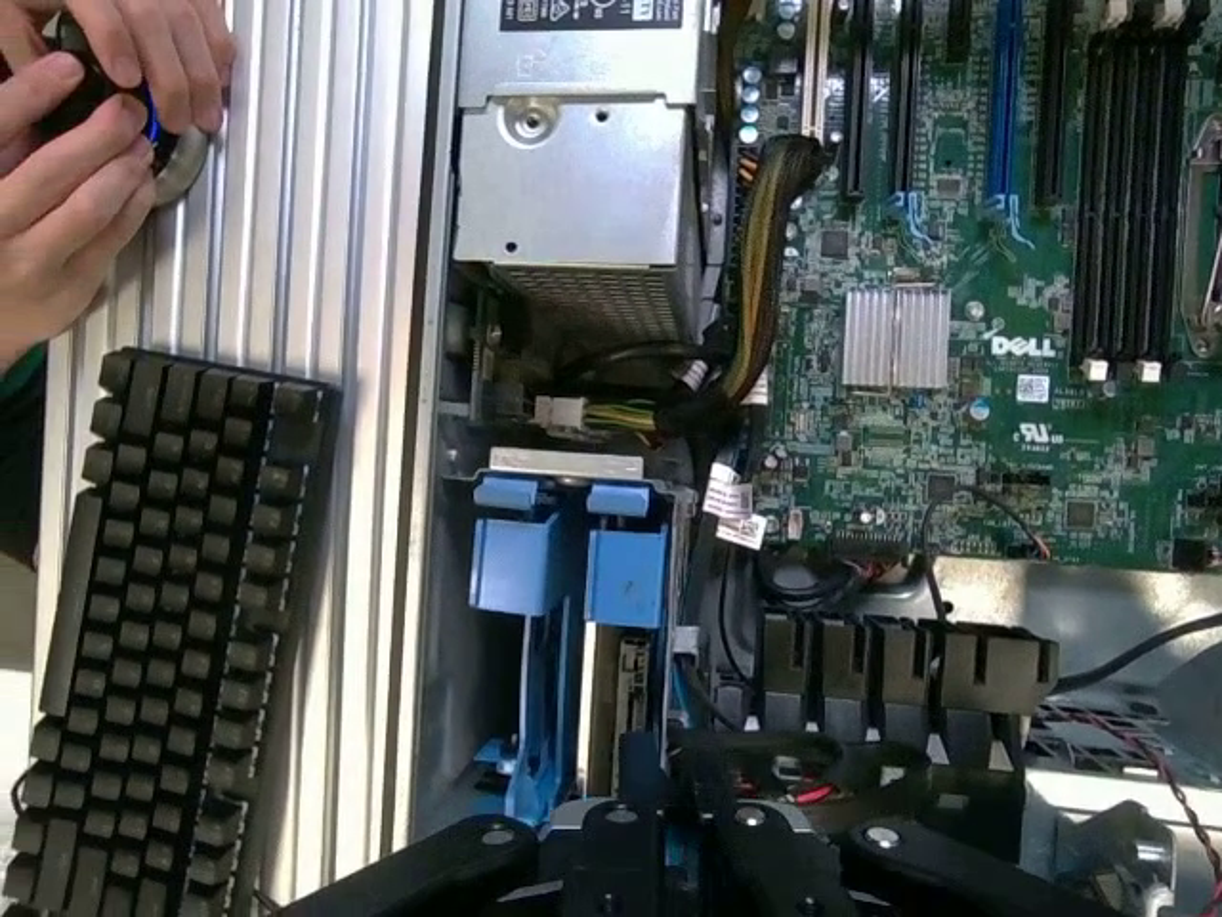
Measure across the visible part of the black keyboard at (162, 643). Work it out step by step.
Real size ≈ 12.1 cm
Endpoints: (55, 624), (286, 666)
Size in pixels = sqrt((286 - 55)^2 + (666 - 624)^2) = 235 px
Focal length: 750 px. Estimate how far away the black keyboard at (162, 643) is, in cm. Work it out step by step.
Distance from the camera = focal length * real size / size in pixels = 750 * 12.1 / 235 = 38.6 cm
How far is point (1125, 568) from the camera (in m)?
0.32
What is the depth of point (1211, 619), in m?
0.28
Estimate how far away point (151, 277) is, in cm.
40.8
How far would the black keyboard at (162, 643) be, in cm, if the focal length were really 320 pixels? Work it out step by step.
Distance from the camera = focal length * real size / size in pixels = 320 * 12.1 / 235 = 16.5 cm
